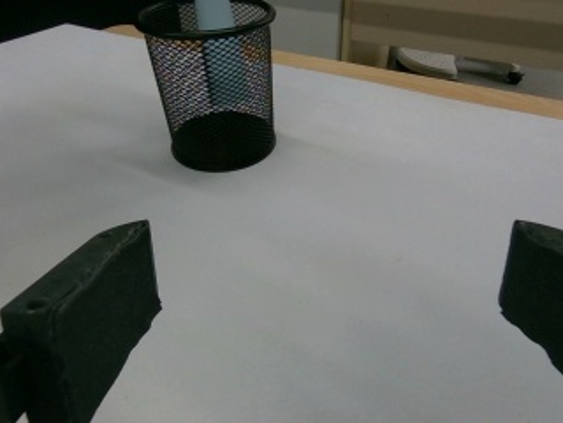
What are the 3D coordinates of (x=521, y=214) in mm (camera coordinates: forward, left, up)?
(233, -150, -2)

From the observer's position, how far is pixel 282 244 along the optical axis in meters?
0.223

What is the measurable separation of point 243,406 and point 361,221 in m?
0.126

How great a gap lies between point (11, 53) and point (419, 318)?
57.7 centimetres

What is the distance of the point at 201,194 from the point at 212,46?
9.4 centimetres

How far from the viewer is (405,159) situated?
0.283m

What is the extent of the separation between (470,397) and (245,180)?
184 mm

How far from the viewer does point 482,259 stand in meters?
0.207

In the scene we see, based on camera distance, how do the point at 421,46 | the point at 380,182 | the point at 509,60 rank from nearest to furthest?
1. the point at 380,182
2. the point at 509,60
3. the point at 421,46

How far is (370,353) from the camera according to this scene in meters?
0.169

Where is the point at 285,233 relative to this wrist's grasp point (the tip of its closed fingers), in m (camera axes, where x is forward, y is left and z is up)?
(0.118, 0.009, -0.007)

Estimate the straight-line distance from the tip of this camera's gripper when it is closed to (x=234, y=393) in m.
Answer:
0.089

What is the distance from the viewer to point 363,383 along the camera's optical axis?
0.523 ft

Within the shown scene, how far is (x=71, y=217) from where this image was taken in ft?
0.815

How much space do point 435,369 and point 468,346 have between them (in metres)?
0.021

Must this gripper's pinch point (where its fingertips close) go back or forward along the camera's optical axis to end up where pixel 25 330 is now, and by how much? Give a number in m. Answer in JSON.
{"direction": "back", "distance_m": 0.054}

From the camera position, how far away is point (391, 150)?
292mm

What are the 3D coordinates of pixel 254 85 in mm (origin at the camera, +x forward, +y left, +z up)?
(254, 18, 83)

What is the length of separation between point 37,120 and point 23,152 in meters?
0.055

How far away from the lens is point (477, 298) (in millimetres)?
188

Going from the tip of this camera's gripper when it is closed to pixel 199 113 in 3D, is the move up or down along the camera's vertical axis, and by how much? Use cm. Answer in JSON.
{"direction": "up", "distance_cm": 7.1}

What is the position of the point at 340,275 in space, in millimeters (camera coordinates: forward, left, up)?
(203, -32, -34)

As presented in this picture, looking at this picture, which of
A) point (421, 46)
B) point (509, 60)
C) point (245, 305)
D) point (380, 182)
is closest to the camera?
point (245, 305)

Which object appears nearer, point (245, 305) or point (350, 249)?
point (245, 305)

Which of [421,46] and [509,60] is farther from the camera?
[421,46]

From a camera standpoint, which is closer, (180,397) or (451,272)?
(180,397)

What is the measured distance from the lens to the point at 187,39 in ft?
0.724
